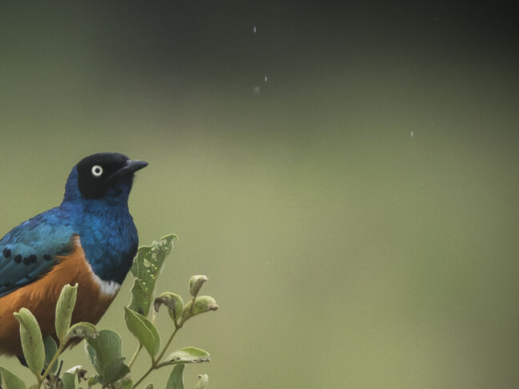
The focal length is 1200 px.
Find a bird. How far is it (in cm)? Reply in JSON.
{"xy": [33, 271], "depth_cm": 60.5}
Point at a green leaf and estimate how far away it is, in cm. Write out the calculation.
Pixel: (148, 272)
Endpoints: (135, 310), (166, 235)
Span in the image = √((166 − 135)² + (310 − 235)²) = 81 px
True span ≈ 3.6 cm
Depth = focal length × true span ÷ span in the image = 1200 × 3.6 ÷ 81 = 53.3 cm
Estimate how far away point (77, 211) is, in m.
0.612
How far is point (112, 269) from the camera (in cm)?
59.6
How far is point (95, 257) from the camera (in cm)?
59.5
